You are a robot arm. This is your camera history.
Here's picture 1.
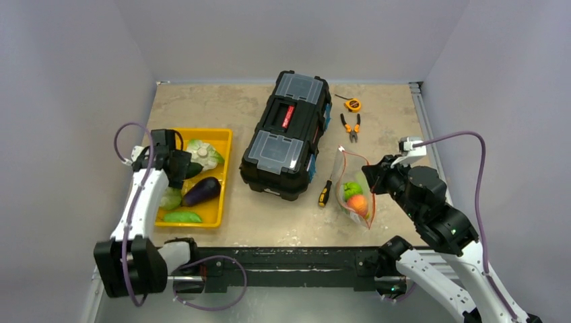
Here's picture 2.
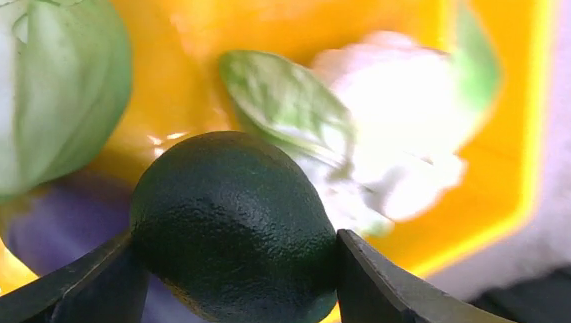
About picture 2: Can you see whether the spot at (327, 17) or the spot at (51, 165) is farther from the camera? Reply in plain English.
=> The spot at (327, 17), by depth.
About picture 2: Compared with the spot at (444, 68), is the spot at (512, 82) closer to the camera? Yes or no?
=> no
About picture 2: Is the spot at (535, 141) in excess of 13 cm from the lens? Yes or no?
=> yes
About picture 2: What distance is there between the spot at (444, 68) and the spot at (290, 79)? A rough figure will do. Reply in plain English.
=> I get 7 cm.
